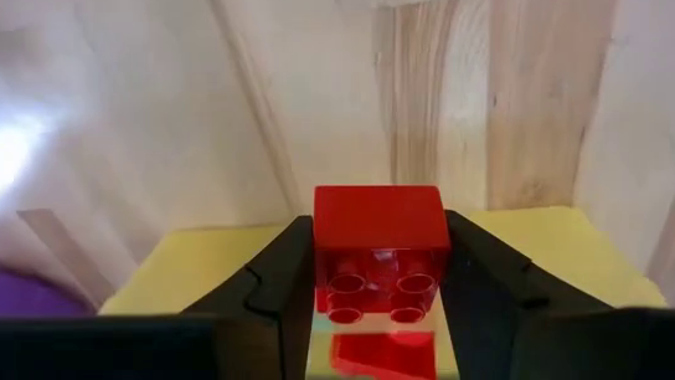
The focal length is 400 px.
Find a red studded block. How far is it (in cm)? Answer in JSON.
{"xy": [382, 237], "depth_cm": 8.8}
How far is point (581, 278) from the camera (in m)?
0.154
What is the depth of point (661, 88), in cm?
15.7
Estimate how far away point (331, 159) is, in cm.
19.2
